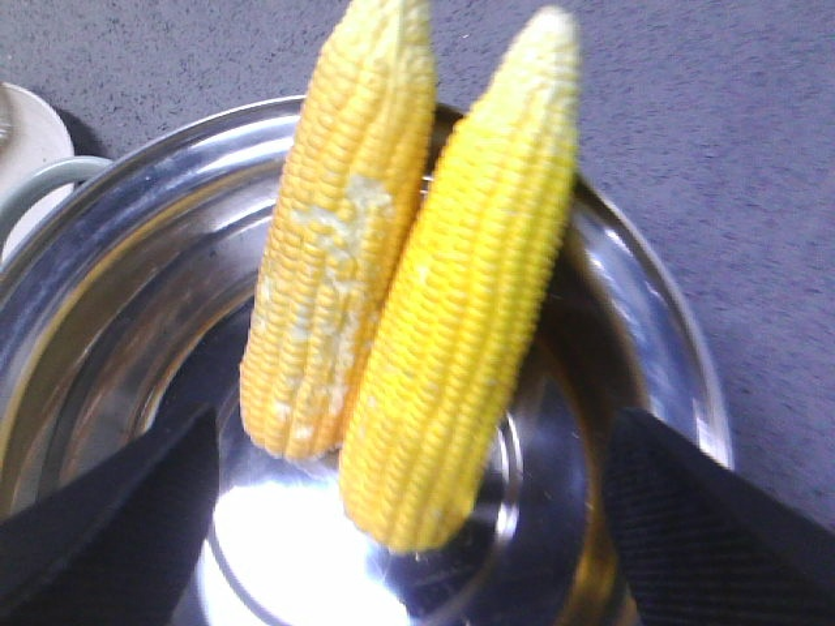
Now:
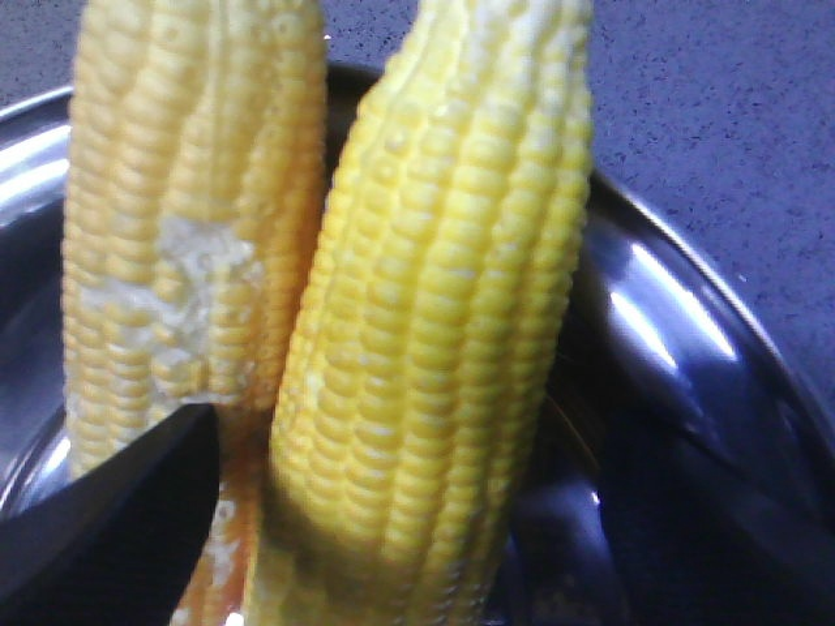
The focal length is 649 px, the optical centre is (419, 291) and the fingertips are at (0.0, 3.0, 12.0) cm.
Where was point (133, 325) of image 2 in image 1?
[322, 234]
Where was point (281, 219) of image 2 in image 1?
[405, 184]
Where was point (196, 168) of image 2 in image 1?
[372, 150]
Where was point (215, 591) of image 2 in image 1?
[330, 418]
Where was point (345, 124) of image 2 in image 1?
[441, 137]
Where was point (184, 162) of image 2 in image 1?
[366, 146]
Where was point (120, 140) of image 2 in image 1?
[335, 132]
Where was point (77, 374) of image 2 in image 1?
[280, 263]
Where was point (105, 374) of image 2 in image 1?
[298, 264]
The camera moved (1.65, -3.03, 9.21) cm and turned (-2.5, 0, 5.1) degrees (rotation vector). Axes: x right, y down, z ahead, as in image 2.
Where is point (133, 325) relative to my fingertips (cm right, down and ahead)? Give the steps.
Match in image 1: (322, 234)
Lens distortion: small
With the camera's turn undone = (322, 234) rotated by (2.5, 0, -5.1) degrees = (316, 214)
Disparity in x = 316 − 133 = 183 px
Pixels from centre = 316 − 419 = -103 px
Depth = (focal length × move right − pixels from centre × move ahead) ÷ disparity = (649 × 1.65 − (-103) × 9.21) ÷ 183 = (1070.85 − (-948.63)) ÷ 183 = 2019.48 ÷ 183 = 11.0 cm
Right of the camera = (x − centre x) × depth ÷ focal length = (133 − 419) × 11.0 ÷ 649 = -4.8 cm
Down from the camera = (y − centre y) × depth ÷ focal length = (325 − 291) × 11.0 ÷ 649 = 0.6 cm
Offset = (right, down, depth) − fingertips = (-4.8, 0.6, 11.0) − (0.0, 3.0, 12.0) = (-4.8, -2.4, -1.0) cm
Between the fingers? no
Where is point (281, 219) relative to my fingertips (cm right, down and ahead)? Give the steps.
Match in image 1: (405, 184)
Lens distortion: small
With the camera's turn undone = (405, 184) rotated by (2.5, 0, -5.1) degrees = (394, 156)
Disparity in x = 394 − 281 = 113 px
Pixels from centre = 394 − 419 = -25 px
Depth = (focal length × move right − pixels from centre × move ahead) ÷ disparity = (649 × 1.65 − (-25) × 9.21) ÷ 113 = (1070.85 − (-230.25)) ÷ 113 = 1301.1 ÷ 113 = 11.5 cm
Right of the camera = (x − centre x) × depth ÷ focal length = (281 − 419) × 11.5 ÷ 649 = -2.4 cm
Down from the camera = (y − centre y) × depth ÷ focal length = (219 − 291) × 11.5 ÷ 649 = -1.3 cm
Offset = (right, down, depth) − fingertips = (-2.4, -1.3, 11.5) − (0.0, 3.0, 12.0) = (-2.4, -4.3, -0.5) cm
Between the fingers? no
